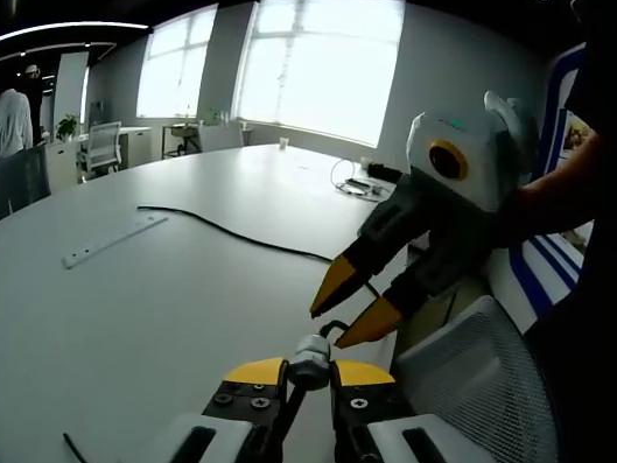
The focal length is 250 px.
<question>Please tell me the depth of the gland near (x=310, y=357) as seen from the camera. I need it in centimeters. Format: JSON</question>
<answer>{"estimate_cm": 10}</answer>
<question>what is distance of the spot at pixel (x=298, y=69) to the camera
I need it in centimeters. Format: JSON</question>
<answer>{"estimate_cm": 228}</answer>
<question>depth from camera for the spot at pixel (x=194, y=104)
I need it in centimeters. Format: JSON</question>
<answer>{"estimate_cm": 293}</answer>
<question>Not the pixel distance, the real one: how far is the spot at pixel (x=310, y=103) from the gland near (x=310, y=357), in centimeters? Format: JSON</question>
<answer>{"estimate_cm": 268}</answer>
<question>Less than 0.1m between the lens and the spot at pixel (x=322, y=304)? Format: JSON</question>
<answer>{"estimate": false}</answer>
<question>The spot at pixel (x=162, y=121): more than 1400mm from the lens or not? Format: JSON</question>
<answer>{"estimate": true}</answer>
